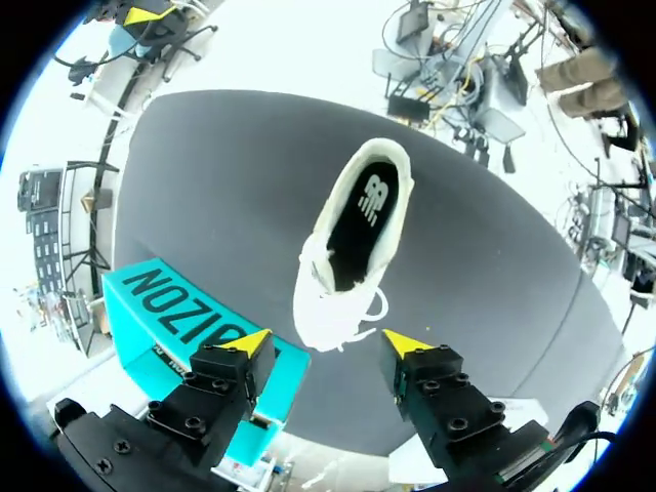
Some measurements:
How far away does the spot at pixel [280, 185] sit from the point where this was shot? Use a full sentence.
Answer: The distance between the lens and the spot at pixel [280, 185] is 31.0 cm.
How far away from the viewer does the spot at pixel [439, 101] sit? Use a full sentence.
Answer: The z-distance from the camera to the spot at pixel [439, 101] is 74.0 cm.
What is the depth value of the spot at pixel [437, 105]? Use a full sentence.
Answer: The distance from the camera to the spot at pixel [437, 105] is 75.3 cm.
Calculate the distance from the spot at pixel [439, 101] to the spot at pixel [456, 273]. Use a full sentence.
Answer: The segment joining the spot at pixel [439, 101] and the spot at pixel [456, 273] has a length of 92.5 cm.
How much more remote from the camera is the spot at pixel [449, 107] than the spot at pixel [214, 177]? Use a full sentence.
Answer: Along the optical axis, the spot at pixel [449, 107] lies beyond the spot at pixel [214, 177] by 40.1 cm.
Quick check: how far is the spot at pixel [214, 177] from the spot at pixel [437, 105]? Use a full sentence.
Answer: The spot at pixel [214, 177] and the spot at pixel [437, 105] sit about 100.1 cm from each other.
